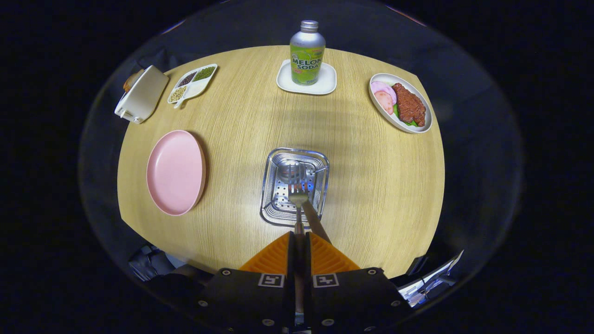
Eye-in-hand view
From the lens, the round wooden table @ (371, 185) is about 277mm away.
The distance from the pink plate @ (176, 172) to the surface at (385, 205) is 469mm.
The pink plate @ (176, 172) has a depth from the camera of 266mm.
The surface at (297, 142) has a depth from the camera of 284mm.
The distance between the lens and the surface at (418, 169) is 280mm.
